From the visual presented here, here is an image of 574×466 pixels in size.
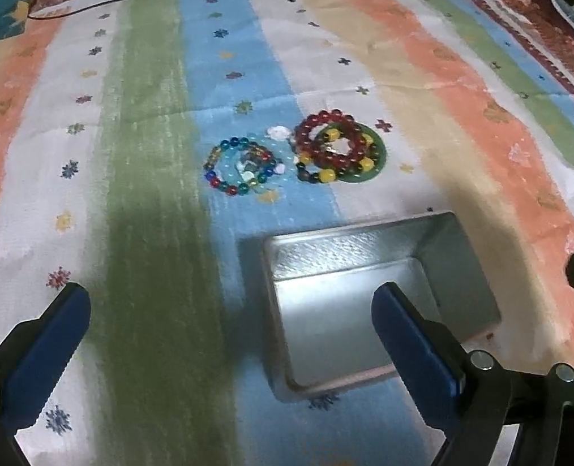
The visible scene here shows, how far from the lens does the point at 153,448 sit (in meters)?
0.183

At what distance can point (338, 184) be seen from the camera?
0.314 metres

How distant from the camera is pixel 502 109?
0.404 metres

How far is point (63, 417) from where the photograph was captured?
18.0 cm

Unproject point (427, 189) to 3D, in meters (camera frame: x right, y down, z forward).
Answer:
(0.138, -0.039, 0.319)

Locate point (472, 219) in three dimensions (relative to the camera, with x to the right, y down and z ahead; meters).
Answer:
(0.183, -0.008, 0.306)

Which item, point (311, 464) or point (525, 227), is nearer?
point (311, 464)

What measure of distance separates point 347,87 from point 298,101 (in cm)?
6.7

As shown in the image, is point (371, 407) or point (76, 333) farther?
point (371, 407)

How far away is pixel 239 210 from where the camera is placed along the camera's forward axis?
29.0 cm

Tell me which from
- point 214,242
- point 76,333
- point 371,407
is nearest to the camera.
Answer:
point 76,333

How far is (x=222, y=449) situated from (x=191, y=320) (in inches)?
3.74

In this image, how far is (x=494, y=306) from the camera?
0.191 metres

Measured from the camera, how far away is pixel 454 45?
48.3 cm

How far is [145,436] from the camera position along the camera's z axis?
186 mm

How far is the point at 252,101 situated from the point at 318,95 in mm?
75

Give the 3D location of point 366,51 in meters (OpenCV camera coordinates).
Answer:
(0.119, -0.245, 0.428)

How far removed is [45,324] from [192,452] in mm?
163

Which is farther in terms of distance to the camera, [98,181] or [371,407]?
[98,181]

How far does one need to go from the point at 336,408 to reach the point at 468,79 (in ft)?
1.513

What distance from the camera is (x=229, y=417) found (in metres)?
0.204

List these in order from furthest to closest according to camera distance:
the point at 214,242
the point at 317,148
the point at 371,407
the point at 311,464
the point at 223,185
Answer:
the point at 317,148 > the point at 223,185 > the point at 214,242 > the point at 371,407 > the point at 311,464

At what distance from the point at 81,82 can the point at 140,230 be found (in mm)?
249
